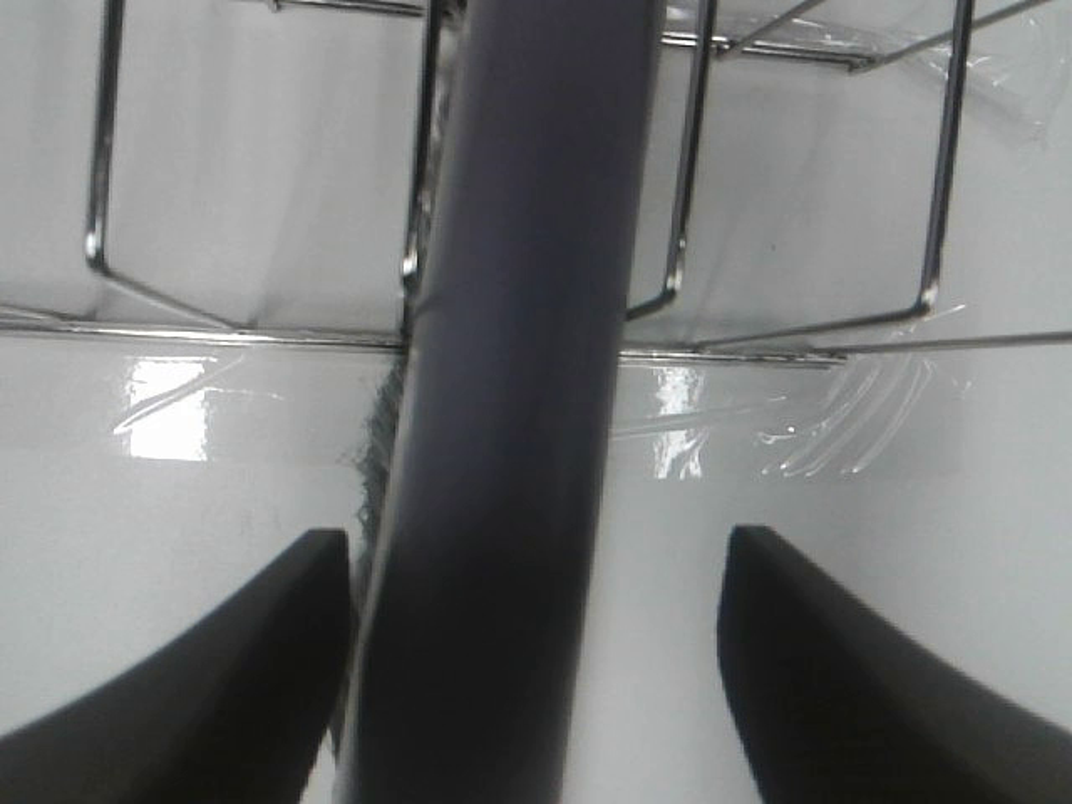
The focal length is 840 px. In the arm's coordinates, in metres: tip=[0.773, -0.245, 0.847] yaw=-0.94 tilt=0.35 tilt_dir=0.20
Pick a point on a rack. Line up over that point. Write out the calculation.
Rack: pixel (687, 186)
Where the gripper would land: (475, 483)
Offset right in the picture ≈ 0.052 m
Offset up in the picture ≈ 0.073 m
Picture right, in the arm's axes = (cos(yaw), sin(yaw)) = (cos(-0.94), sin(-0.94)) = (0.590, -0.808)
Picture up, in the arm's axes = (-sin(yaw), cos(yaw)) = (0.808, 0.590)
Move = offset right × picture right + offset up × picture up = 0.052 × (0.590, -0.808) + 0.073 × (0.808, 0.590) = (0.090, 0.001) m
New position = tip + move = (0.773, -0.245) + (0.090, 0.001) = (0.863, -0.244) m
Distance to move = √(0.090² + 0.001²) = 0.090 m
Lined up already (within 0.02 m)? 0.090 ≥ 0.02, so no
